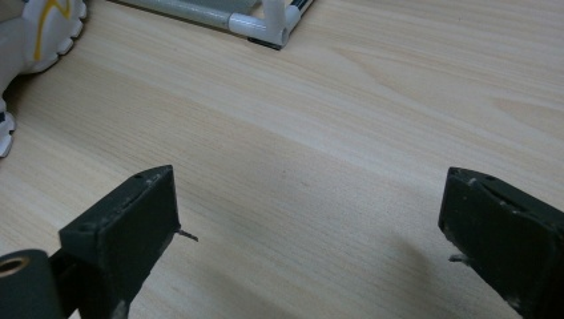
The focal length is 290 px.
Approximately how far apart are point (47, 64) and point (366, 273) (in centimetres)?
20.6

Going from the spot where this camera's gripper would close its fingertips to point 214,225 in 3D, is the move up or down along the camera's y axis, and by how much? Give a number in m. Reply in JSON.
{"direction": "down", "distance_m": 0.018}

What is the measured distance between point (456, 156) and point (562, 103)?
0.067 meters

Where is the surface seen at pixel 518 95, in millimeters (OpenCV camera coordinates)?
(121, -33, 146)

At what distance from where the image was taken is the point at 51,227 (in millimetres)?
119

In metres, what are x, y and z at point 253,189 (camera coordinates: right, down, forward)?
(-0.012, 0.013, 0.124)

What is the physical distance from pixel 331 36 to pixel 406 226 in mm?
122

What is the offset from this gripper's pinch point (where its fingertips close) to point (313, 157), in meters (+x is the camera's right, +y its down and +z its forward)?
(0.006, -0.009, 0.019)

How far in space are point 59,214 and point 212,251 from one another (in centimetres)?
7.0

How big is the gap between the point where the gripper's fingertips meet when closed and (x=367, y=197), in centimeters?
2.9

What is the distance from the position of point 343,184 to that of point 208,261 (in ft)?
0.207

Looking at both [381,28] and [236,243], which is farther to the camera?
[381,28]

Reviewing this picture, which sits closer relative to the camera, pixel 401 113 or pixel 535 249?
pixel 535 249

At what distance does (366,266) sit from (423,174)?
49mm

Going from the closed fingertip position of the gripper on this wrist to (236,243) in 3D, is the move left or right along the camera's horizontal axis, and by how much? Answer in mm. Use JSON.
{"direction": "left", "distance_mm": 26}

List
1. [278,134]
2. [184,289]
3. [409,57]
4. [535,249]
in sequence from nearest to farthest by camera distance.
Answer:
[535,249] → [184,289] → [278,134] → [409,57]

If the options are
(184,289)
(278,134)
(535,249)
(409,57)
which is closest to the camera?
(535,249)

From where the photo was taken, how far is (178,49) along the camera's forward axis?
176 millimetres

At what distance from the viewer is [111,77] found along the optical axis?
6.54 inches

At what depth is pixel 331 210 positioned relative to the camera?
118 millimetres

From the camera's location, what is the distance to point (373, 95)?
0.493 ft

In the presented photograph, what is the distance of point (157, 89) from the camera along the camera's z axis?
0.521 ft

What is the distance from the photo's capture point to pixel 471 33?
17.3 cm

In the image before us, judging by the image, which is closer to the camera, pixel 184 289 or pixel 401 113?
pixel 184 289

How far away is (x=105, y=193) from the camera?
125mm

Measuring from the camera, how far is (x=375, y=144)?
134 mm

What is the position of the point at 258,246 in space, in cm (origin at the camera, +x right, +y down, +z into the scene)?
(-0.9, 3.3, 11.1)
